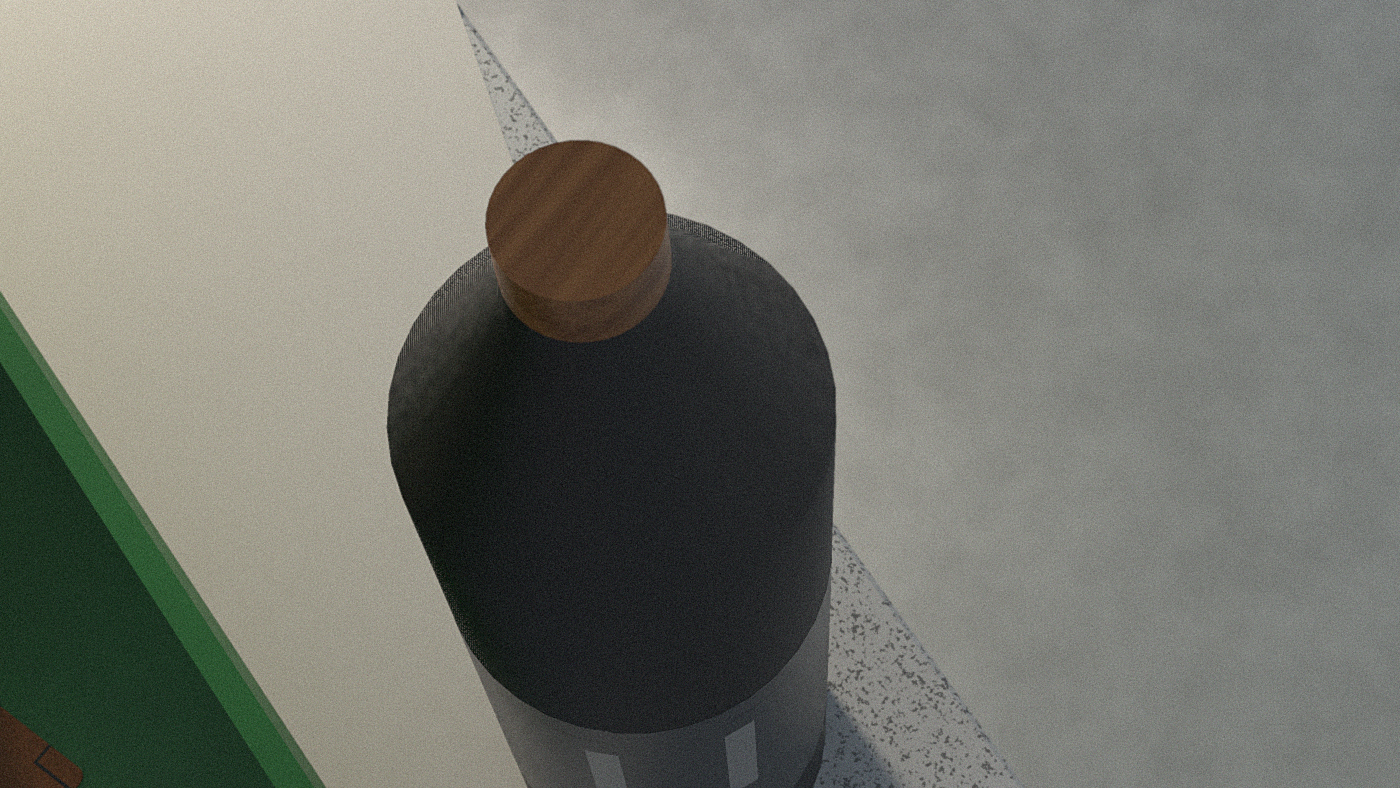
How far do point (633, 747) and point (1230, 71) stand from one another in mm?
1321

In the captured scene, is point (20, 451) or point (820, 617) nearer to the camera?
point (820, 617)

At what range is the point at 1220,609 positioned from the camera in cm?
157.3

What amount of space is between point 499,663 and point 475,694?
184 mm

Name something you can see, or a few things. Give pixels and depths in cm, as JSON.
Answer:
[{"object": "bottle", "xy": [626, 484], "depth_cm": 42.0}]

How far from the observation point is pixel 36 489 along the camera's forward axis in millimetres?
705

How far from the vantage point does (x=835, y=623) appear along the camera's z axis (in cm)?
68.2

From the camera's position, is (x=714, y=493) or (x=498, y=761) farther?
(x=498, y=761)

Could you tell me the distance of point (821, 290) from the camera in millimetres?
1680

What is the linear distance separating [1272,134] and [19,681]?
1234 millimetres

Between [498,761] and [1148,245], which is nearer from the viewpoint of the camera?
[498,761]

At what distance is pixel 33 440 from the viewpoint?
71.2cm

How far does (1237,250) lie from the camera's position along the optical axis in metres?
1.679

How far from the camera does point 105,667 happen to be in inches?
26.86

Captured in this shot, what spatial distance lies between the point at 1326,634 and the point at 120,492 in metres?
1.142

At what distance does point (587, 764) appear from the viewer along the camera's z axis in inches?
21.40

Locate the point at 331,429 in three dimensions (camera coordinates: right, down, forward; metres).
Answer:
(-0.112, 0.011, 0.713)

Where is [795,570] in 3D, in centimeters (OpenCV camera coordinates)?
(1.9, 3.5, 46.8)
